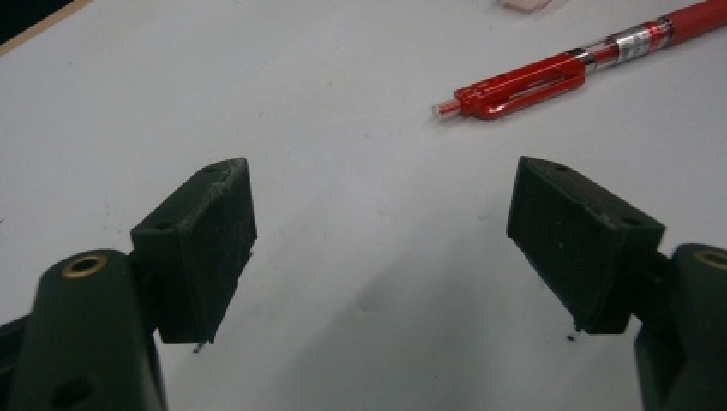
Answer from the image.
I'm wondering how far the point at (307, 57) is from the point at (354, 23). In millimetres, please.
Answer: 35 mm
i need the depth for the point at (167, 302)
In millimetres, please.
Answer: 75 mm
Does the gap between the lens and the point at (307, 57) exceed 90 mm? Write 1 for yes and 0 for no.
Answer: 1
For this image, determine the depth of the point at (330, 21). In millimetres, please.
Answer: 217 mm
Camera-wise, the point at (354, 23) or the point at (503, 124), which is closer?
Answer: The point at (503, 124)
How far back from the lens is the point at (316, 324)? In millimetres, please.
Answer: 121 mm
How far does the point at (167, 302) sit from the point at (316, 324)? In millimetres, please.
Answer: 56 mm
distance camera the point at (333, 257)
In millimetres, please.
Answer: 133 mm
